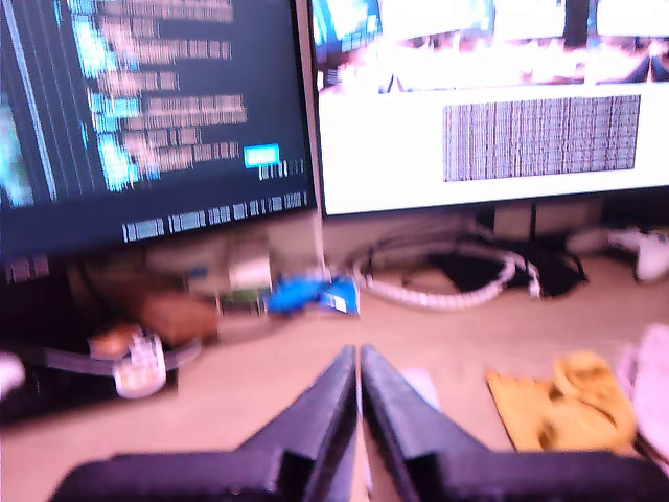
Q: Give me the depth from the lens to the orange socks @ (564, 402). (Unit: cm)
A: The camera sees the orange socks @ (564, 402) at a depth of 33.6 centimeters.
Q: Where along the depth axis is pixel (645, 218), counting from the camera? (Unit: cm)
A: The depth of pixel (645, 218) is 65.4 centimeters.
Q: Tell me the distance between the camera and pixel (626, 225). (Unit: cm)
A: From the viewpoint of this photo, pixel (626, 225) is 67.0 centimeters away.
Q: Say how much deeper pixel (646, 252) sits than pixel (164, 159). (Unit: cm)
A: The offset in depth of pixel (646, 252) relative to pixel (164, 159) is 10.5 centimeters.
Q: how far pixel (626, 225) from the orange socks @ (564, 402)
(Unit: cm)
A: The vector from pixel (626, 225) to the orange socks @ (564, 402) has a length of 43.9 centimeters.
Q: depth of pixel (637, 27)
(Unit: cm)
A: In this image, the depth of pixel (637, 27) is roughly 58.4 centimeters.
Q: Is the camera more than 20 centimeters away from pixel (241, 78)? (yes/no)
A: Yes
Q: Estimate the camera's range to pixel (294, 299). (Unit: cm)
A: The distance from the camera to pixel (294, 299) is 48.4 centimeters.
